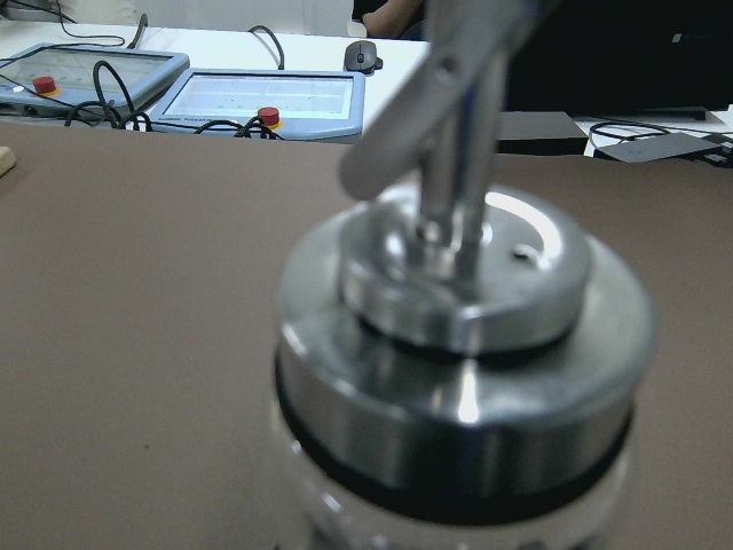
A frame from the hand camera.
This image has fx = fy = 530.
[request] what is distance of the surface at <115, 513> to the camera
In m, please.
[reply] Approx. 0.242 m
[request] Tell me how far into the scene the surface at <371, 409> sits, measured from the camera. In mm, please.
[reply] Approx. 156 mm
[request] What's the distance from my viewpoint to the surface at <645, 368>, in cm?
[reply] Approx. 30.2 cm
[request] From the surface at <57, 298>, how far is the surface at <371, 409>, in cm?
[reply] Approx. 28.2 cm
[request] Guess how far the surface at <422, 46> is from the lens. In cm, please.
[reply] Approx. 109.3 cm
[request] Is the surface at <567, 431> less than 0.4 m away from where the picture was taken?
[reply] Yes
